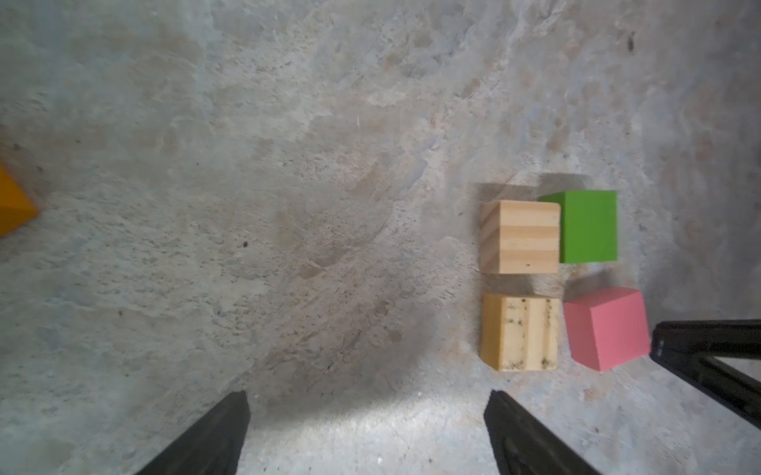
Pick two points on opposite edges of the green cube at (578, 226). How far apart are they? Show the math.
True span ≈ 3.0 cm
Endpoints: (577, 191), (580, 262)
Span in pixels = √((580 - 577)² + (262 - 191)²) = 71 px
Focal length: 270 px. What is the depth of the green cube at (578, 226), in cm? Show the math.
Distance from the camera = focal length · true span / span in pixels = 270 · 3.0 / 71 = 11.4 cm
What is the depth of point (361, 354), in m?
0.117
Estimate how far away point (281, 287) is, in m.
0.110
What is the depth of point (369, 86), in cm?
11.6
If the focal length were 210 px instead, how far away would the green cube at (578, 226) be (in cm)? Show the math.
Distance from the camera = focal length · true span / span in pixels = 210 · 3.0 / 71 = 8.9 cm
